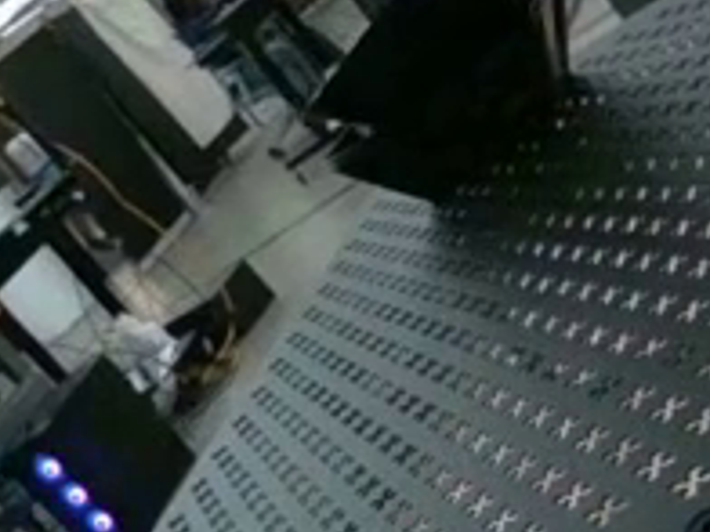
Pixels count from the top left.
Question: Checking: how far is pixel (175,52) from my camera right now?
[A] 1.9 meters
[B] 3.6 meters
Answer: B

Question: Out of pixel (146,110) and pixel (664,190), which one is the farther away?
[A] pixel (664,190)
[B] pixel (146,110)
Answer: B

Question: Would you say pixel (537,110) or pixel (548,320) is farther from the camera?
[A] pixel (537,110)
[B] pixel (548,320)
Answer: A

